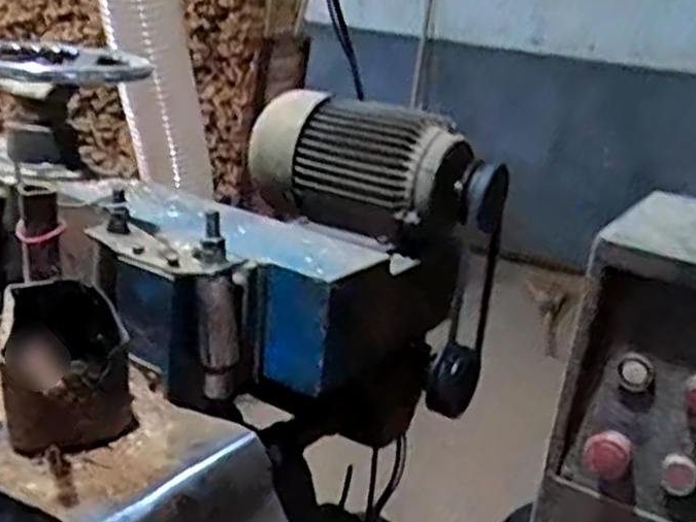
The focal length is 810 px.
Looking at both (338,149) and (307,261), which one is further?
(338,149)

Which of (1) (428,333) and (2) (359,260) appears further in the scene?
(1) (428,333)

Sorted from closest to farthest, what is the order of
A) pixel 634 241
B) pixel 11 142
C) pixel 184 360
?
pixel 634 241 → pixel 184 360 → pixel 11 142

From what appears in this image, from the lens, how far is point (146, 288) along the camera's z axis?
839 mm

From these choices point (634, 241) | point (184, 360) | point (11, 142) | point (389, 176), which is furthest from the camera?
point (11, 142)

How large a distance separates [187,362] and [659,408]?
0.46 meters

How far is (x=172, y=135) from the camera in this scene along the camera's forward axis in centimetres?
141.0

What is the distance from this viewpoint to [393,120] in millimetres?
1038

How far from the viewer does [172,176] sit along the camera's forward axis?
4.714 feet

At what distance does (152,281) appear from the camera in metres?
0.83

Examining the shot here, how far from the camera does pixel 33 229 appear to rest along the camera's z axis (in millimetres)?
847

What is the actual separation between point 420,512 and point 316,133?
1.32m

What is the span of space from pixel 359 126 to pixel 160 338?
15.36 inches

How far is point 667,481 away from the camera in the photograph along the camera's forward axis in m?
0.67

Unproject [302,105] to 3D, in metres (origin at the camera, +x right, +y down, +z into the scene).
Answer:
(-0.060, -0.205, 1.074)

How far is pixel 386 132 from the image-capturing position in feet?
3.38

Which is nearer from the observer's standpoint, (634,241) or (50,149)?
(634,241)

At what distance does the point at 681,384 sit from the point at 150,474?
457 millimetres

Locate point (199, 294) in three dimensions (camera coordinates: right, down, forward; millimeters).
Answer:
(-151, 34, 821)

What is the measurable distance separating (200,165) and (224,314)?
66.0 centimetres

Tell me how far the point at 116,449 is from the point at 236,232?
29.5cm

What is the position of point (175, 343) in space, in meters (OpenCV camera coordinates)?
(-0.181, 0.086, 0.849)

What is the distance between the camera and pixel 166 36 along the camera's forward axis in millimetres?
1330
